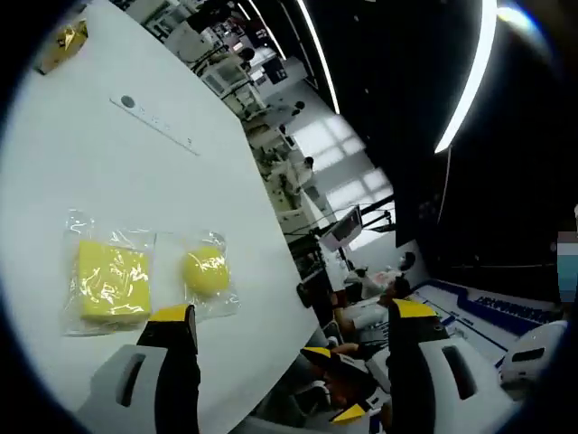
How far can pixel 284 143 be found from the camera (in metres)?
4.593

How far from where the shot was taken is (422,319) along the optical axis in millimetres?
68

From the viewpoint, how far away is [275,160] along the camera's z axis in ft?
14.152

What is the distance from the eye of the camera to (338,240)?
3.306 feet

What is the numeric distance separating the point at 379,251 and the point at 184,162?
4.491 meters

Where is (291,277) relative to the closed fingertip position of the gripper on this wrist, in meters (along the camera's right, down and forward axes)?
(-0.002, 0.162, 0.538)

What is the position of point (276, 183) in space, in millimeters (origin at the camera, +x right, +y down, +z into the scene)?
(-353, -770, 4225)

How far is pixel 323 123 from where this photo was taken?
516.6cm

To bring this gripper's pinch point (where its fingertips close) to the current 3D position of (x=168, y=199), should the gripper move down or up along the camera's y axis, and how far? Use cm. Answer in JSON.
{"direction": "up", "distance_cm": 8.3}

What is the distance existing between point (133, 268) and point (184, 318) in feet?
0.414

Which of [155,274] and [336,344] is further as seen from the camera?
[336,344]

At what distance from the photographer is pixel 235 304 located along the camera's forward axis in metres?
0.328

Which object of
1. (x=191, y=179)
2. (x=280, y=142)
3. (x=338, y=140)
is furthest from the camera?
(x=338, y=140)

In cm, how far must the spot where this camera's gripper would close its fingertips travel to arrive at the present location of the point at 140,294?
15.5

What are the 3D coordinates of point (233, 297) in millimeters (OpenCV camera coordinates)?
(-114, 154, 333)

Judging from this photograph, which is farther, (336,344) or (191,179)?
(336,344)

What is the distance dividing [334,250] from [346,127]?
196.06 inches

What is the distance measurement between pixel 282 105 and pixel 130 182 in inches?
141.26

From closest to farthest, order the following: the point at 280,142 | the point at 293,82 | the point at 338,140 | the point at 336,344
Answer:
the point at 336,344 → the point at 280,142 → the point at 338,140 → the point at 293,82

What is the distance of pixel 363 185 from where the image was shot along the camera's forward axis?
4.621 meters

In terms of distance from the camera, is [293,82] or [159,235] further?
[293,82]

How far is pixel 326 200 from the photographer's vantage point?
473.4 centimetres

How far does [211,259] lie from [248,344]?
7.03 inches

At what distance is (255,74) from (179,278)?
3.763 meters

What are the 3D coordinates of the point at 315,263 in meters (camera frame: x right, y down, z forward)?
(0.289, 0.576, 2.345)

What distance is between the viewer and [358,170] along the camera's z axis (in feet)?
15.483

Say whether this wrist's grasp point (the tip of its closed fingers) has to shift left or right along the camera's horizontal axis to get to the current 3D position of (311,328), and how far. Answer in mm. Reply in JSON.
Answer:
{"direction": "right", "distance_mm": 67}
